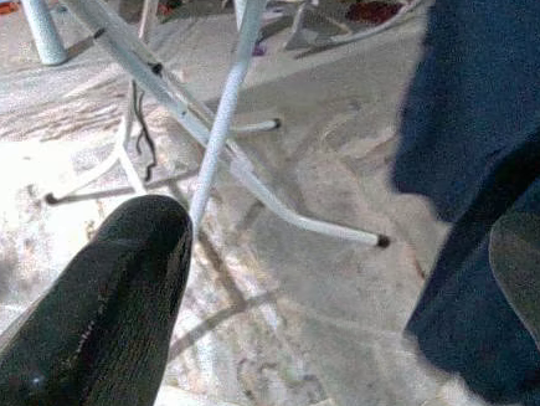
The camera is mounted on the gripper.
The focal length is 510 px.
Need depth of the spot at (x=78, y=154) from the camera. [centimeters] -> 128.6 centimeters.
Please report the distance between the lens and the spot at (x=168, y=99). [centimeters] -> 69.1 centimeters.
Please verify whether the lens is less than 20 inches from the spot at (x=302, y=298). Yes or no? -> No.
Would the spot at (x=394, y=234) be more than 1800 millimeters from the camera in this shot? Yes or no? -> No.
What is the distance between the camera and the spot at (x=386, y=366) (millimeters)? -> 821 millimeters.
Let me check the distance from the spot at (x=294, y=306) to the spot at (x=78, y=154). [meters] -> 0.696 meters.
